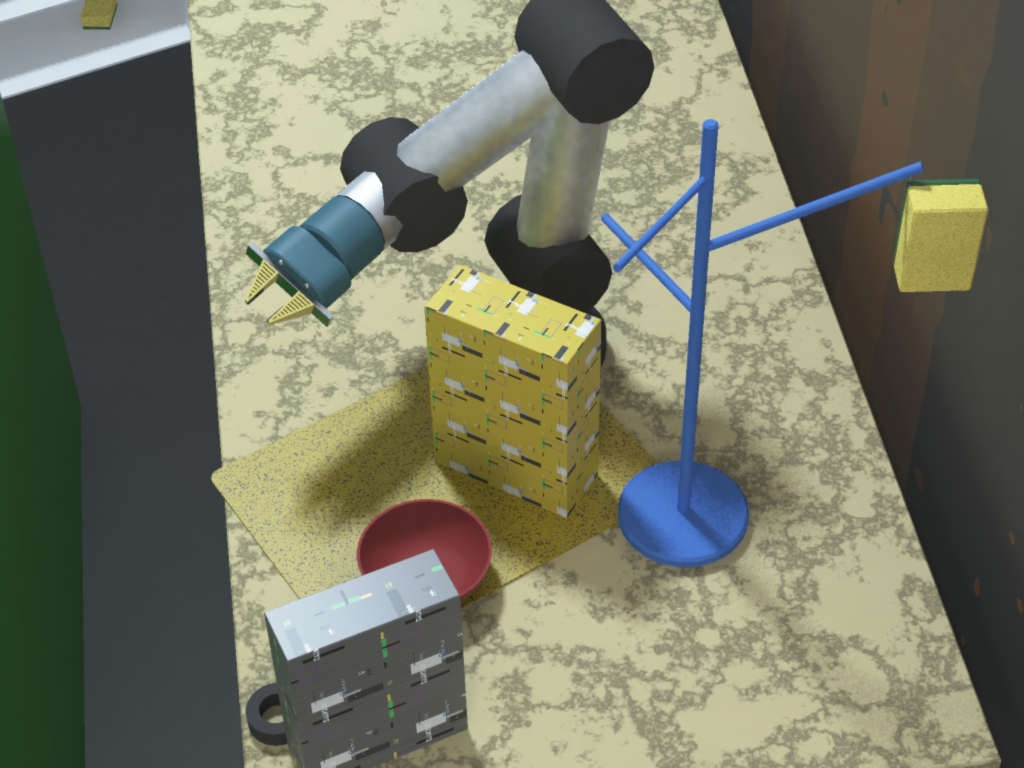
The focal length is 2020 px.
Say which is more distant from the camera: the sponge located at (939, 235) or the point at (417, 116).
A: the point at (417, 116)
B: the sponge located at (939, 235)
A: the point at (417, 116)

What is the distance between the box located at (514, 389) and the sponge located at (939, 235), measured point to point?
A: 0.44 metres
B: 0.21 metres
A: 0.44 metres

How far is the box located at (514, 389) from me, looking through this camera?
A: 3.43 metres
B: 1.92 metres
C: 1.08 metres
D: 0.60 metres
B: 1.92 metres

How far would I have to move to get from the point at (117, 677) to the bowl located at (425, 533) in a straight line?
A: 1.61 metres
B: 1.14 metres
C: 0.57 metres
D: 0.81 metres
B: 1.14 metres

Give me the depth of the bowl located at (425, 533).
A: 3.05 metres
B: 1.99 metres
B: 1.99 metres

